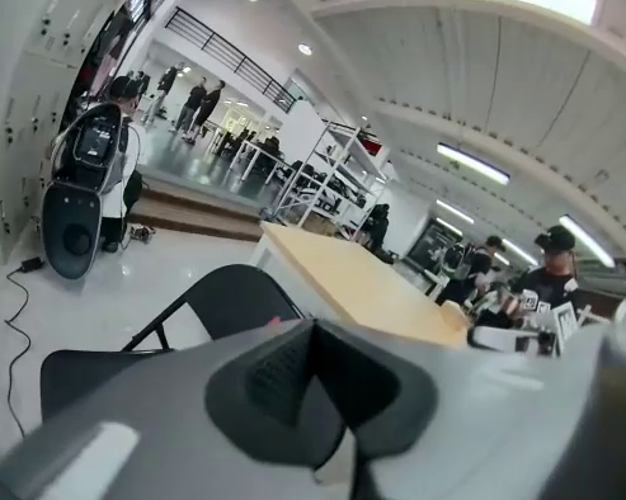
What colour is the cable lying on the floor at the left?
The cable is black.

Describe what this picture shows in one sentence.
A tilted wide-angle view shows a busy indoor workspace with a table, folding chairs, lockers and several people, seen past a dark gripper at the bottom.

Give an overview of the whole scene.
The camera looks at a slant across a large, bright room with a pale ceiling and long strip lights. A light wood-topped table and dark chairs are near the middle, with lockers on the left and white shelving farther back. Several people are standing around, some on a raised area reached by steps and others on the right near equipment.

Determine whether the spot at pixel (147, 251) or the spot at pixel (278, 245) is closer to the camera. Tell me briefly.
Looks like the spot at pixel (278, 245).

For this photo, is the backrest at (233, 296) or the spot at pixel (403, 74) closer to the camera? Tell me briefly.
The backrest at (233, 296), I think.

